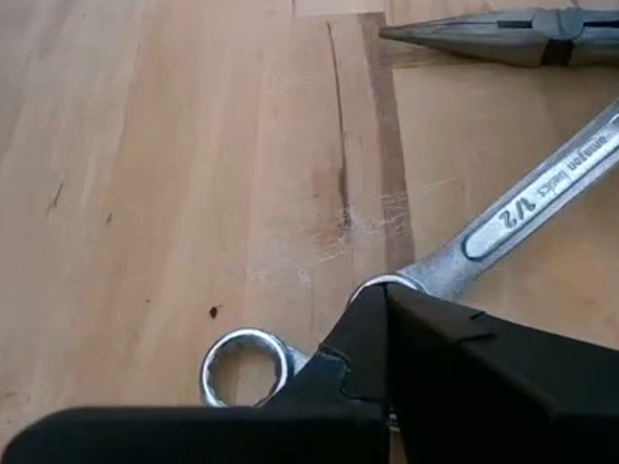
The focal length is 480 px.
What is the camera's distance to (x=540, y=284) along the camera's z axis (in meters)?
0.102

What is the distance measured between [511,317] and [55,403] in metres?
0.095

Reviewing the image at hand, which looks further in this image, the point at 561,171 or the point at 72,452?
the point at 561,171

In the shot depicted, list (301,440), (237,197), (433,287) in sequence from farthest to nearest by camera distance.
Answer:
(237,197) > (433,287) > (301,440)

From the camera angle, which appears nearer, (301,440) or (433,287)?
(301,440)

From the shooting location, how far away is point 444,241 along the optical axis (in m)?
0.111

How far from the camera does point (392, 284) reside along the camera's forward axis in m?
0.104

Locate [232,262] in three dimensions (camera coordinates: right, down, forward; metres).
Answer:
(-0.017, 0.007, 0.114)

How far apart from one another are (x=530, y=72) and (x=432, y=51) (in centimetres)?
2.9

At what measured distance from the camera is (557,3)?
0.473ft

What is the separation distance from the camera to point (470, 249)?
3.84 inches

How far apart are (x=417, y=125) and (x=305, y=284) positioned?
5.4cm

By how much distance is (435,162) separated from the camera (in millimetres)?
122

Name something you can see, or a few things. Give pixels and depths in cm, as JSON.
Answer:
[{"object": "silver wrench", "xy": [540, 198], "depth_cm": 9.8}]

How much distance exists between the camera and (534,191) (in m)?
0.098

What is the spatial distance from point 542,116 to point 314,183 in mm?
63

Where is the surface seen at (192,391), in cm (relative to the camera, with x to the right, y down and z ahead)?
(-2.3, 3.2, 10.0)

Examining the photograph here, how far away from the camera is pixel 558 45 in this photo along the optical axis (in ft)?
0.410
